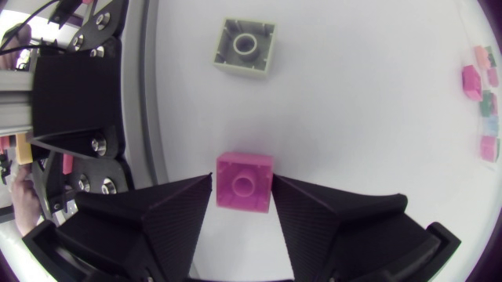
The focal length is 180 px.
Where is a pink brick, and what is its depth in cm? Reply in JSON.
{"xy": [245, 182], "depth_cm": 11.4}
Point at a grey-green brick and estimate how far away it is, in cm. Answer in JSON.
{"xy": [245, 45], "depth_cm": 9.7}
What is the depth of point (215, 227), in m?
0.129
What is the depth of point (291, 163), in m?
0.114
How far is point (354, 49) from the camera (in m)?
0.099
